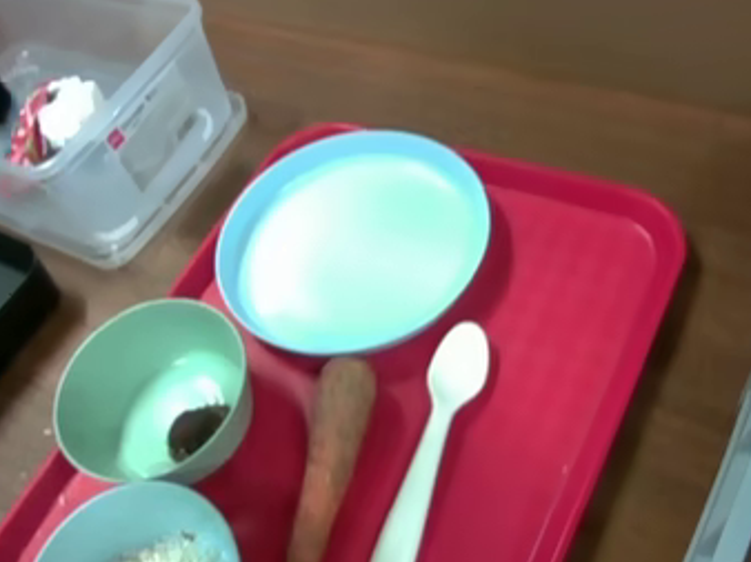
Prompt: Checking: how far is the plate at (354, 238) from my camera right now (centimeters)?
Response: 49.7 cm

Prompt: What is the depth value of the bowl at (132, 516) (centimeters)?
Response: 39.0 cm

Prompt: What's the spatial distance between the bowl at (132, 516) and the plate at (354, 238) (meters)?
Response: 0.230 m

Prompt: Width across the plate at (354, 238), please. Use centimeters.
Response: 18.4 cm

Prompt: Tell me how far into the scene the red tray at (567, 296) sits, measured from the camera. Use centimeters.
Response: 43.8 cm

